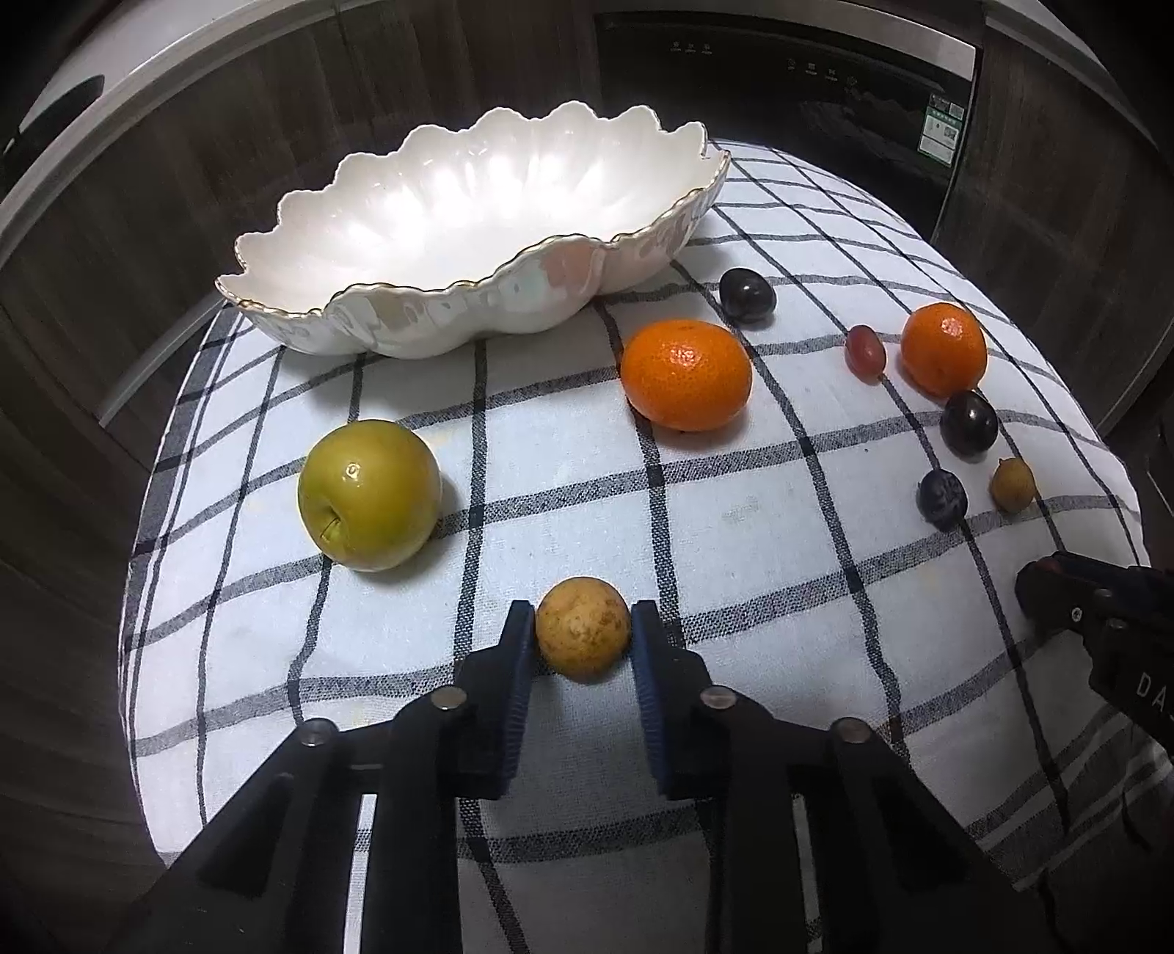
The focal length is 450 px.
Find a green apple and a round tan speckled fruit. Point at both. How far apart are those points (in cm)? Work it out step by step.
Green apple: pixel (368, 485), depth ≈ 11.6 cm
Round tan speckled fruit: pixel (580, 624), depth ≈ 10.8 cm
Gap in the image plane ≈ 6.8 cm
Depth gap = 11.6 − 10.8 = 0.8 cm
Total distance = √(gap in the image plane² + depth gap²) = √(6.8² + 0.8²) = 6.8 cm
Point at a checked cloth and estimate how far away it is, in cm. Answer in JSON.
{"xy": [780, 541], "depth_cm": 13.6}
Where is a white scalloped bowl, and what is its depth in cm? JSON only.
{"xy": [491, 227], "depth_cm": 25.8}
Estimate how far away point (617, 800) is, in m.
0.101
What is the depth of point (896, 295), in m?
0.197
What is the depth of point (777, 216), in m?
0.249
